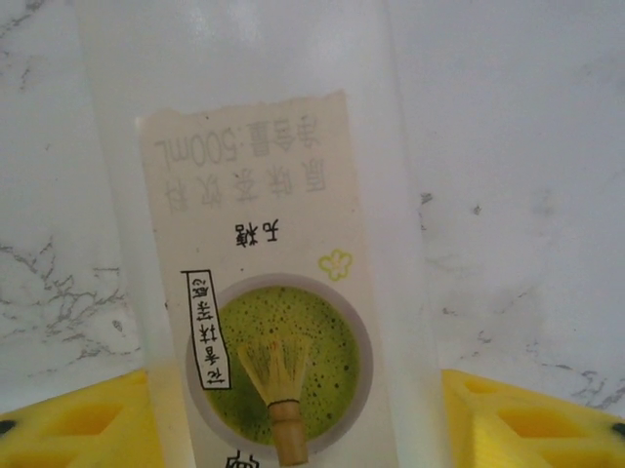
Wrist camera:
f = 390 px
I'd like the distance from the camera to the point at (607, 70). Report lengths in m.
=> Around 0.115 m
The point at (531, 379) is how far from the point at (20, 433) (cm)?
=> Around 13.1 cm
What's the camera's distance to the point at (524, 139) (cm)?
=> Around 11.6 cm
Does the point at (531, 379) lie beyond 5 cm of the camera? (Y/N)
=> Y
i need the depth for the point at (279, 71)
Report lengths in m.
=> Around 0.116 m
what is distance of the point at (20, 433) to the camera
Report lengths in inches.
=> Around 2.4 in
